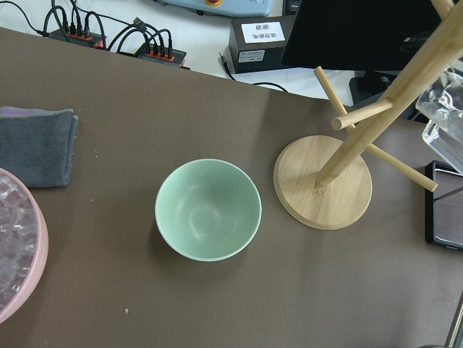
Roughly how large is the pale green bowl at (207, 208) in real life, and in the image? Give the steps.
Physical span ≈ 13.4 cm
Edge pixels: (155, 209), (261, 209)
Span in pixels = 261 - 155 = 106 px
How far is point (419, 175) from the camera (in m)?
0.343
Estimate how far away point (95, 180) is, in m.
0.484
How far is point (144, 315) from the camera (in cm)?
42.2
